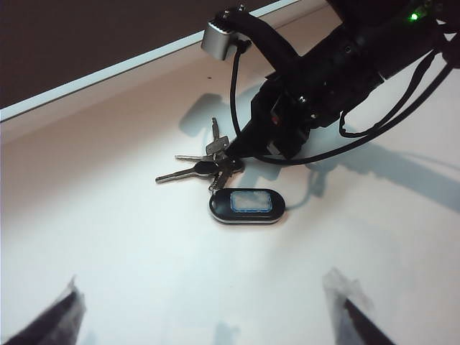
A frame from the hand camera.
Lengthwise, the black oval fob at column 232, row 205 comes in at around 6.9 centimetres.
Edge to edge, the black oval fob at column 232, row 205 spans 3.4 centimetres.
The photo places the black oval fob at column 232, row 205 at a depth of 29.4 centimetres.
